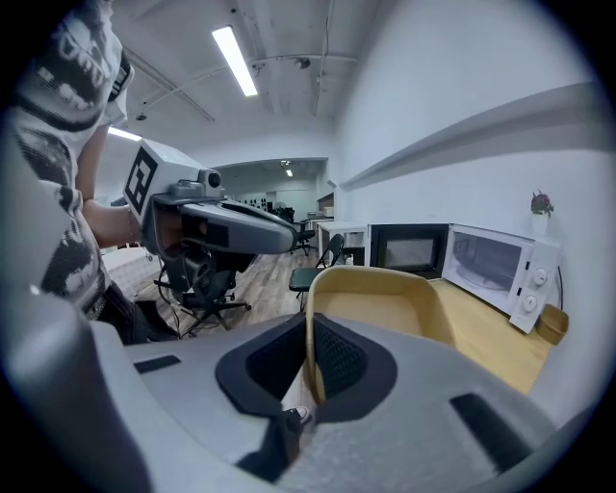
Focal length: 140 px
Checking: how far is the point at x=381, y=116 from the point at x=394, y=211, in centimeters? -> Best guess: 99.9 cm.
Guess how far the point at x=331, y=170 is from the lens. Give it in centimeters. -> It's about 316.3 cm away.
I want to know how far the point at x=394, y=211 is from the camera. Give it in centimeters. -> It's 141.2 cm away.
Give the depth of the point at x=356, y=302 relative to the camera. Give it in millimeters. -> It's 150 mm away.
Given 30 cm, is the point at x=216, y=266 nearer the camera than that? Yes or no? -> yes
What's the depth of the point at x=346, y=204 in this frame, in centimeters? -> Looks like 315.7 cm.
